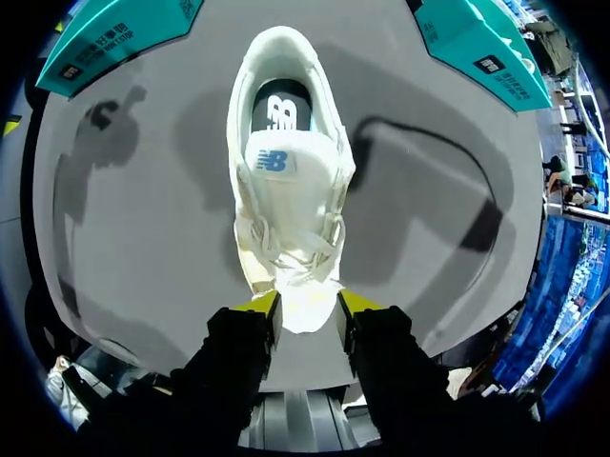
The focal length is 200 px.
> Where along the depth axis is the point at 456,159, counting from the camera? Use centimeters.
25.1 cm
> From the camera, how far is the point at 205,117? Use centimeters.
19.8 cm
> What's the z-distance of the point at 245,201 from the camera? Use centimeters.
13.3 cm
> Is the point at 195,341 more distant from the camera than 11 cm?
Yes
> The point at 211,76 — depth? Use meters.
0.189 m
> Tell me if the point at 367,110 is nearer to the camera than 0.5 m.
Yes
